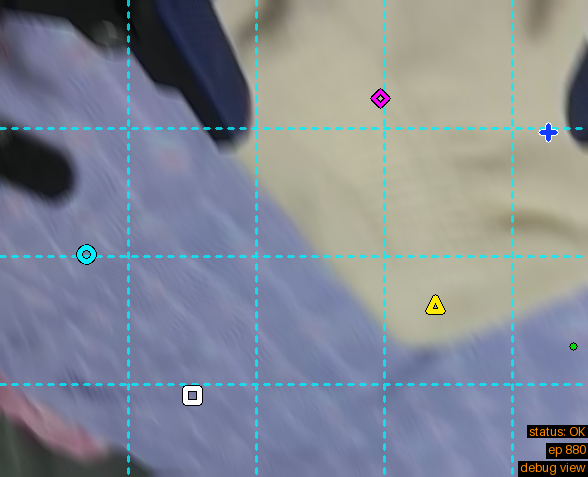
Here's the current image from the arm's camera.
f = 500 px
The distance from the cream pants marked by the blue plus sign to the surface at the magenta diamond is 0.067 m.
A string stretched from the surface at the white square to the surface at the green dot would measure 0.379 m.
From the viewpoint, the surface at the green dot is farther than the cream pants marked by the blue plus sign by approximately 0.160 m.
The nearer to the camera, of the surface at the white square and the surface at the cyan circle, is the surface at the cyan circle.
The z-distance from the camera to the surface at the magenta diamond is 0.187 m.
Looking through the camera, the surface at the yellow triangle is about 0.261 m away.
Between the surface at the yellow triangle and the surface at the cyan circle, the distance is 0.273 m.
